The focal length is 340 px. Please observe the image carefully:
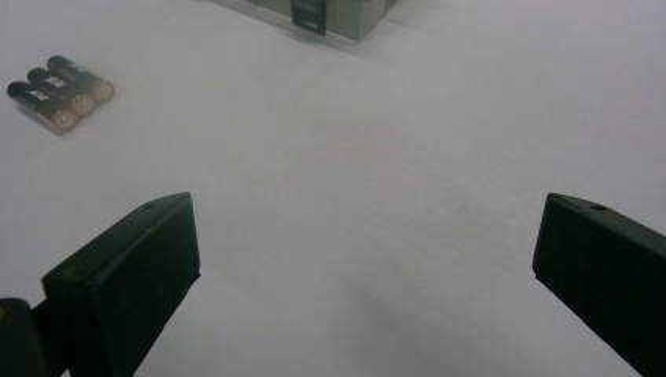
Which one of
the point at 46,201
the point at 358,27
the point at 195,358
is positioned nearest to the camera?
the point at 195,358

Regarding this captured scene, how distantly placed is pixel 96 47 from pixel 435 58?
24.6 cm

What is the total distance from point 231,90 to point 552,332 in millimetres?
219

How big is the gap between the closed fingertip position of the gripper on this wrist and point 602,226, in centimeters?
6.3

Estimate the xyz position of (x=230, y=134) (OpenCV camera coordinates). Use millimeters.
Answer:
(-62, -32, 206)

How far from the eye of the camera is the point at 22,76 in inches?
9.32

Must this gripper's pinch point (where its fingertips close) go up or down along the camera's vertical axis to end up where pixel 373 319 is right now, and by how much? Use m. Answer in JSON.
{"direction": "down", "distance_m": 0.052}

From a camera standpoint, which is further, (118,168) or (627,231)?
(118,168)

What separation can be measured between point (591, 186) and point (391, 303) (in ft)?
0.418

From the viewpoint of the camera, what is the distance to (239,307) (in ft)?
0.509

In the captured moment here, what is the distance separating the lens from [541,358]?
5.57 inches

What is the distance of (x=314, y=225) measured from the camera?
0.572ft

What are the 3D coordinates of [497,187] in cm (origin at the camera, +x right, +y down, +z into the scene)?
(8.9, 0.0, 18.3)

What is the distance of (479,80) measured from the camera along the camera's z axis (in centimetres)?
22.3

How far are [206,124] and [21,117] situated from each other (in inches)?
4.82

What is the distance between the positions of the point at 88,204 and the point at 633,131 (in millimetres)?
313

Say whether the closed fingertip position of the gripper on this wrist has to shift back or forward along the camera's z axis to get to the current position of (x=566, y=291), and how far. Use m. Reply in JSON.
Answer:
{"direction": "back", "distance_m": 0.029}

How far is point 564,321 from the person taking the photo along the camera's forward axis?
5.85 inches

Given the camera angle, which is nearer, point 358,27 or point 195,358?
point 195,358

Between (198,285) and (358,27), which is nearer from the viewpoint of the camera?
(198,285)

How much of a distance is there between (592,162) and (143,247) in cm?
22.2

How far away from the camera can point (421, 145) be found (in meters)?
0.198

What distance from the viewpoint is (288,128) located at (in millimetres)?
207

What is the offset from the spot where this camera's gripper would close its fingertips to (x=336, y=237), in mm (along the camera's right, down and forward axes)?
(-7, 18, 58)

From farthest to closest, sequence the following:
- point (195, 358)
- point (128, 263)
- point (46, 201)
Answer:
point (46, 201) → point (195, 358) → point (128, 263)

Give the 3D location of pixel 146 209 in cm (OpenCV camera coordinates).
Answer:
(-4.4, 0.5, 8.0)

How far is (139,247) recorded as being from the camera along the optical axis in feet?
0.218
